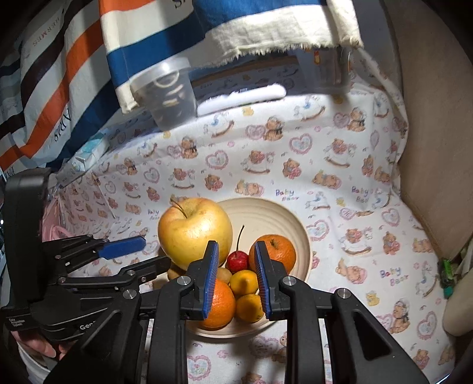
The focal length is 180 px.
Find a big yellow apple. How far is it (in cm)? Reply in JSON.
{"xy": [195, 232], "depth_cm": 17.4}
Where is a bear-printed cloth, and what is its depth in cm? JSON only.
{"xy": [340, 183], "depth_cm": 25.5}
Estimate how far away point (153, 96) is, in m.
0.224
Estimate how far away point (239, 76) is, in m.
0.322
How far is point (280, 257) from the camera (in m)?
0.162
